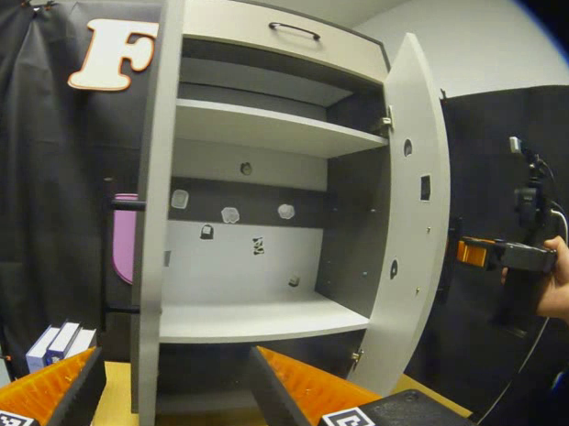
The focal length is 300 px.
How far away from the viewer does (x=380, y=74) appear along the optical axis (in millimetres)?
604

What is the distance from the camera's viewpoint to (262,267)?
0.776 m

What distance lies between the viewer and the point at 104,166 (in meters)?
0.652

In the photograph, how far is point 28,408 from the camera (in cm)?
4.9

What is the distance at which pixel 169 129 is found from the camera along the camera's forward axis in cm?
18.2

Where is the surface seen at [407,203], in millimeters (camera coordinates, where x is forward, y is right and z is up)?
(559, 253, 22)

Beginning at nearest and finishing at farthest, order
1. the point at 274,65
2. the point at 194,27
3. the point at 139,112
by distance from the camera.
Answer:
the point at 194,27, the point at 274,65, the point at 139,112

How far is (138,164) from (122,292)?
0.418 meters

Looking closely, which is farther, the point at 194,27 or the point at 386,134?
the point at 386,134

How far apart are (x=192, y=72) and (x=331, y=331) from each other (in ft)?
2.364

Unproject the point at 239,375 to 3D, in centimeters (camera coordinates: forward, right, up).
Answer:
(61.1, -7.4, -44.4)

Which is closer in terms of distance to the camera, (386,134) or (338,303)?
(386,134)

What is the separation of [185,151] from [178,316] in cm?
45.0

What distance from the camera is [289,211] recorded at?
31.68 inches

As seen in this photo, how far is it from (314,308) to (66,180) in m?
0.745

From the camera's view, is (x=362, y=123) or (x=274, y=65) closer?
(x=274, y=65)

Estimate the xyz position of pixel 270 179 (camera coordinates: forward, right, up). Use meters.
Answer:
(0.785, -0.036, 0.102)

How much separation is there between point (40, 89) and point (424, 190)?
38.65 inches

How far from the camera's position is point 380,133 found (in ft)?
2.088

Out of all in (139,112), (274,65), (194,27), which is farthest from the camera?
(139,112)

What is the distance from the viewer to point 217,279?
72.3 centimetres

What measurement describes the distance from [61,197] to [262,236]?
557mm

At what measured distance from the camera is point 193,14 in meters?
0.430
